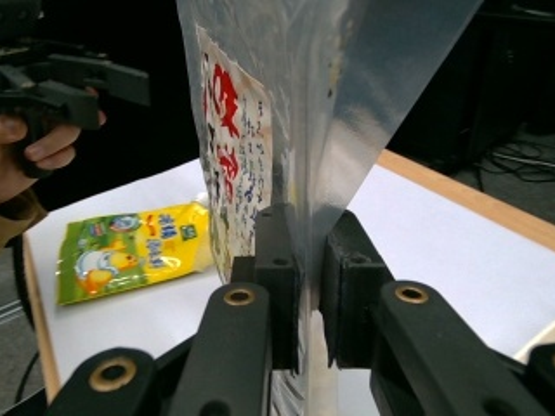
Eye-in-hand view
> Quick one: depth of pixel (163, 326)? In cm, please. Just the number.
38.5
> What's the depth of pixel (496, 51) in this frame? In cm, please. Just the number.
146.8
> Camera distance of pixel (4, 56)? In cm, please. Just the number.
26.8
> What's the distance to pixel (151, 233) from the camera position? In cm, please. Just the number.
49.1
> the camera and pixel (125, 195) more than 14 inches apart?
yep
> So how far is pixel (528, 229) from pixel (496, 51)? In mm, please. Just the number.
1292
